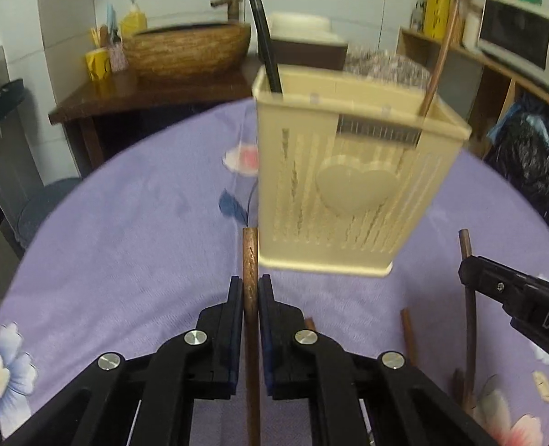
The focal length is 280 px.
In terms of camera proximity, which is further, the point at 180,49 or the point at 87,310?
the point at 180,49

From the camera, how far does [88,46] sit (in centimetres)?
68.5

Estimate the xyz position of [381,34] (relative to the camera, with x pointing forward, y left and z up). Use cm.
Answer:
(95.4, -49.0, 80.8)

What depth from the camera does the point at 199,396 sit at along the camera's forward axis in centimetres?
6.5

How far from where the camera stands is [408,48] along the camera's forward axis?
990 millimetres

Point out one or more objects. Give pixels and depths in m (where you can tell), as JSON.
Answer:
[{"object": "brown wooden chopstick", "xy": [250, 258], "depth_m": 0.118}, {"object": "microwave", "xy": [524, 34]}, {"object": "black handle", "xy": [263, 38], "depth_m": 0.168}, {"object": "cream slotted utensil holder", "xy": [354, 180], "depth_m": 0.175}, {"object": "purple floral tablecloth", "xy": [141, 235], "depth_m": 0.258}, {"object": "wooden basin", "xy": [185, 48], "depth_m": 0.550}]

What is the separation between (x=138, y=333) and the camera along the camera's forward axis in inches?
7.45

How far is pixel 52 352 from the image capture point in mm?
158

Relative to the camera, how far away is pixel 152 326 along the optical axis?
0.195 meters

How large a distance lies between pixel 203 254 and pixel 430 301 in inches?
8.71

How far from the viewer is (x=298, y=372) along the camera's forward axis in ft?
0.223

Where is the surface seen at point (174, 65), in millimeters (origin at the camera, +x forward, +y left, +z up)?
(583, 241, 391)

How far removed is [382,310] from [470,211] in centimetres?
23.2

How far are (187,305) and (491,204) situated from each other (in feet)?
1.457

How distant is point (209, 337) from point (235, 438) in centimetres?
12.8

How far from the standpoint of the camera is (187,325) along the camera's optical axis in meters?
0.200

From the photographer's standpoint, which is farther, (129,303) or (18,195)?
(18,195)

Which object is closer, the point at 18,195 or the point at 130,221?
the point at 130,221
